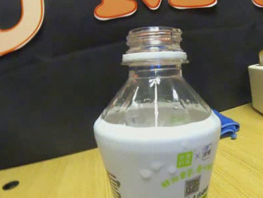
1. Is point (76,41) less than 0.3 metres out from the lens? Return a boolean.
false
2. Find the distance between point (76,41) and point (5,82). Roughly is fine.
about 0.24 metres
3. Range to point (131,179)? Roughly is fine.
about 0.08 metres
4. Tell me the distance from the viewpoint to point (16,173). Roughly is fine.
about 0.58 metres
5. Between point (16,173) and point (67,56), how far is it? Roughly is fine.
about 0.44 metres
